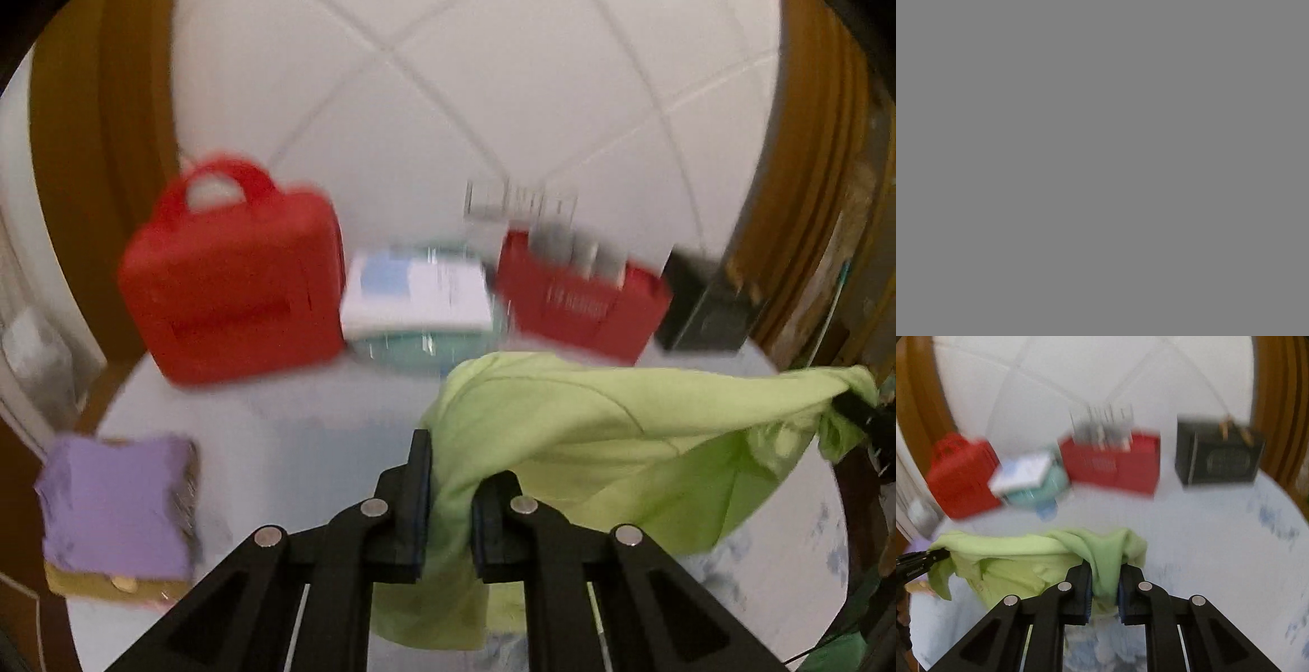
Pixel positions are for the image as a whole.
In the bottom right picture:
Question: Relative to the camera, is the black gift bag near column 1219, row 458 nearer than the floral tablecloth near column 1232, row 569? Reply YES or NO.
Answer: NO

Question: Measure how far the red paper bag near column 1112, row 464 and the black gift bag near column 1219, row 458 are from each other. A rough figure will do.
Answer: roughly 29 cm

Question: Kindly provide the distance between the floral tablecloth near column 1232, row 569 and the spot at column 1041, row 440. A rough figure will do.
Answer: roughly 83 cm

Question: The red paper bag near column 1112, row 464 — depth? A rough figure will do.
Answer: roughly 44 cm

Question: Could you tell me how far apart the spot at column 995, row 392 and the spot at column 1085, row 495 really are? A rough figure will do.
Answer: roughly 62 cm

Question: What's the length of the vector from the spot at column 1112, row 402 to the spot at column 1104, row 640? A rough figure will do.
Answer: roughly 74 cm

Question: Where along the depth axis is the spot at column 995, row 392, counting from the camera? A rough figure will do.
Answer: roughly 55 cm

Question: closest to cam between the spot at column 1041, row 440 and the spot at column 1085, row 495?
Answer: the spot at column 1085, row 495

